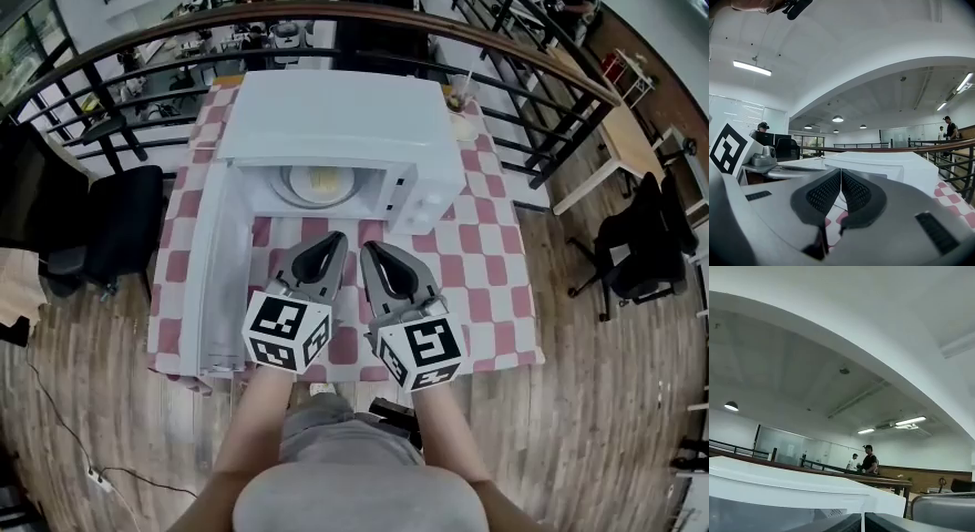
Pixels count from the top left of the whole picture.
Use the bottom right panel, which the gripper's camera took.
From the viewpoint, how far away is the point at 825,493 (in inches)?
8.04

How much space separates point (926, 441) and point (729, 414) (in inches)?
292.92

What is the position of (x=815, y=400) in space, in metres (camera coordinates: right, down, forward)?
(-1.039, 0.054, 5.545)

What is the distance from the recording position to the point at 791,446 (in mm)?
5405

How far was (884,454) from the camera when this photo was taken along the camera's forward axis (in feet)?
18.01

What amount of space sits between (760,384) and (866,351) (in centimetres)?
474.7

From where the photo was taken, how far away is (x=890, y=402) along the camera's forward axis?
4532mm

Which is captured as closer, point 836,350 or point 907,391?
point 836,350

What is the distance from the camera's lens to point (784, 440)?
5.38m

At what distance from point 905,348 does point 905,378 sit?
0.51 meters

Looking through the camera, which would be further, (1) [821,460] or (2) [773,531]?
(1) [821,460]

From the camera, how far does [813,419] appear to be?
590.7 cm

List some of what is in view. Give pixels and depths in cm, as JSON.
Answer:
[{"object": "microwave", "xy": [747, 500], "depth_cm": 15.1}]

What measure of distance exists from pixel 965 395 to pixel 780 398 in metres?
6.06

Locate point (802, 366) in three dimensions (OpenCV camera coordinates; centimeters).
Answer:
(-104.8, -89.9, 393.3)

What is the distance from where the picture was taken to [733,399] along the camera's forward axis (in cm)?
487.1

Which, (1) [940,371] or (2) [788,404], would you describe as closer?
(1) [940,371]

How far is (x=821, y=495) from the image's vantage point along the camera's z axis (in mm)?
200
